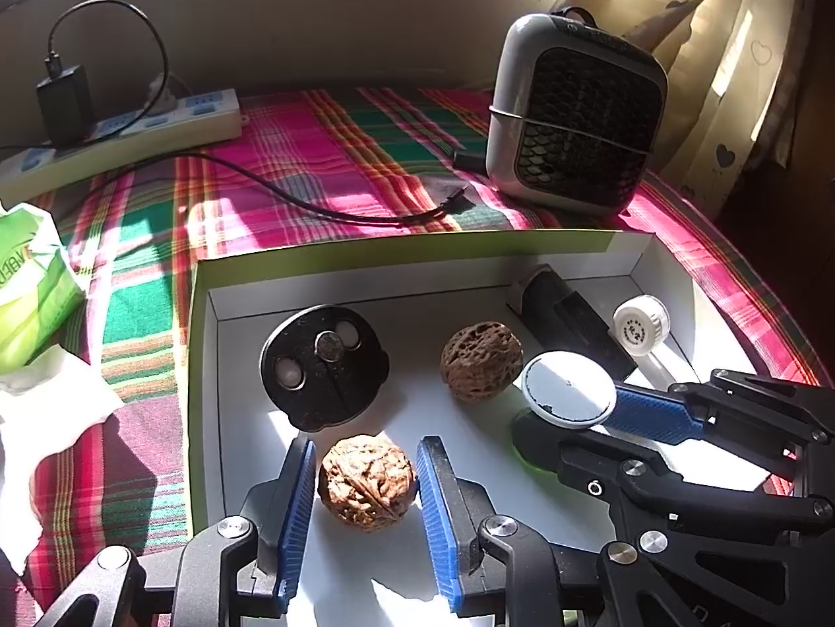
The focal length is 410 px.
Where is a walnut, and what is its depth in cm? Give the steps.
Location: (480, 365)
Opposite edges: (448, 386), (513, 334)
Size in the image = sqrt((513 - 448)^2 + (386 - 334)^2) = 83 px
Physical size ≈ 3.0 cm
Depth = focal length * physical size / size in the image = 410 * 3.0 / 83 = 14.8 cm
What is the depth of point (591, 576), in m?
0.063
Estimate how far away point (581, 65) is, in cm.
16.8
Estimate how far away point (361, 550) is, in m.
0.117
